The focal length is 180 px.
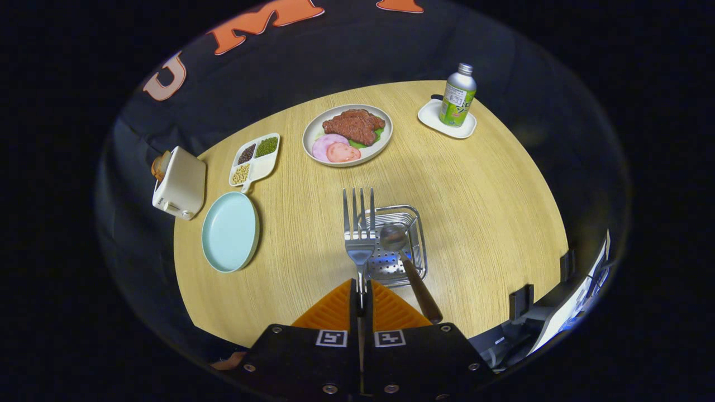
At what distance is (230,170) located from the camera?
0.435m

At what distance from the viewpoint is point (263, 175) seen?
37.9 cm

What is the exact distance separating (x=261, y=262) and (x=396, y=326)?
0.337 m

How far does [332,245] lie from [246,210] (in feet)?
0.728

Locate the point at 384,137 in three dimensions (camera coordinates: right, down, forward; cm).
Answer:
(4.4, -16.8, 35.2)

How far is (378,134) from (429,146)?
112mm

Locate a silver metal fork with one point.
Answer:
(358, 234)

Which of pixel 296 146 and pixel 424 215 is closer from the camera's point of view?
pixel 424 215

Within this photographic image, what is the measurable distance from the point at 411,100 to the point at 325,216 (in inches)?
16.59

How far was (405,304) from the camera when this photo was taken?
0.322 feet

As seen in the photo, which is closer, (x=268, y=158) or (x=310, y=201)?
(x=310, y=201)

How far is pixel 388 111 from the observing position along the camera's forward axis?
0.402m

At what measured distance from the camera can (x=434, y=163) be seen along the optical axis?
33.1 cm

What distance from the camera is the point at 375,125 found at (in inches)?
13.90

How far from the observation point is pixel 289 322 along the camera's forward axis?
26.9cm

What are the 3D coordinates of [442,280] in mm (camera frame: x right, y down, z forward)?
(129, 134, 257)

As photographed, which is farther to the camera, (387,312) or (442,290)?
(442,290)

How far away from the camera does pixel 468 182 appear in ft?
1.008
